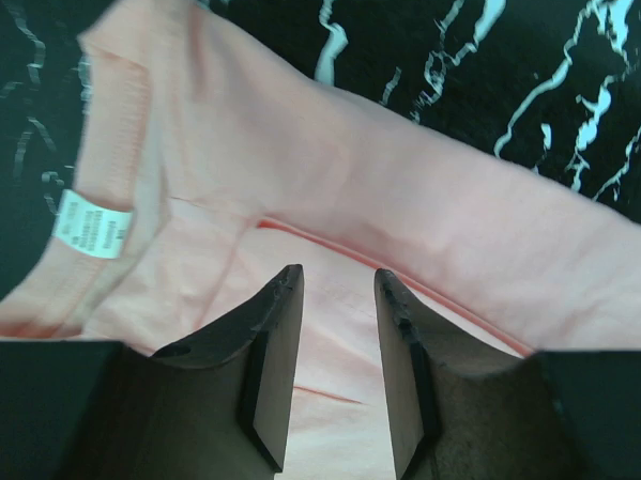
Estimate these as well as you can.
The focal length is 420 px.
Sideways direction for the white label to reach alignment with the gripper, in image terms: right.
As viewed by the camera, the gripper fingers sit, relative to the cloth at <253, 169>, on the right.
